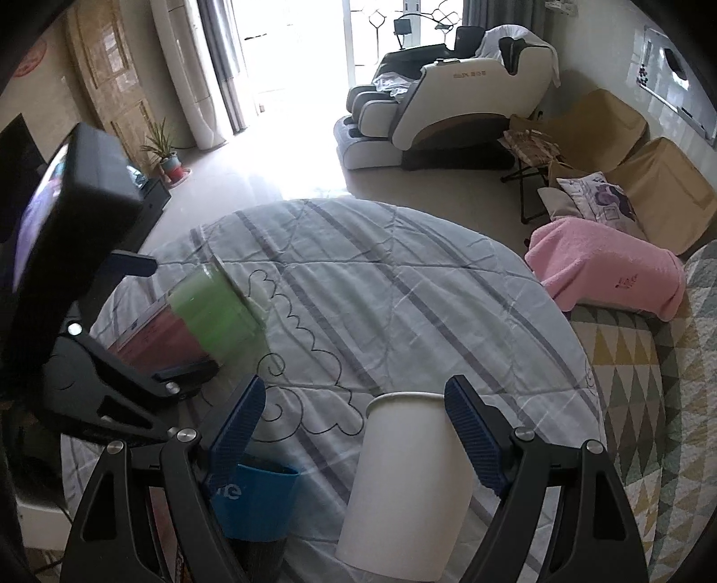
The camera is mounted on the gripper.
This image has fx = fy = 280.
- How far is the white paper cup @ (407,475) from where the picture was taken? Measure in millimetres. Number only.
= 105
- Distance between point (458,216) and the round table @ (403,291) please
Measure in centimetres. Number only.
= 123.2
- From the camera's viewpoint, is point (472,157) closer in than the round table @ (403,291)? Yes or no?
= no
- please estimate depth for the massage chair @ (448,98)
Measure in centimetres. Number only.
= 101.2
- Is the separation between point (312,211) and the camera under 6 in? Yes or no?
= no
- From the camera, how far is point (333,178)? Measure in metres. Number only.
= 1.483
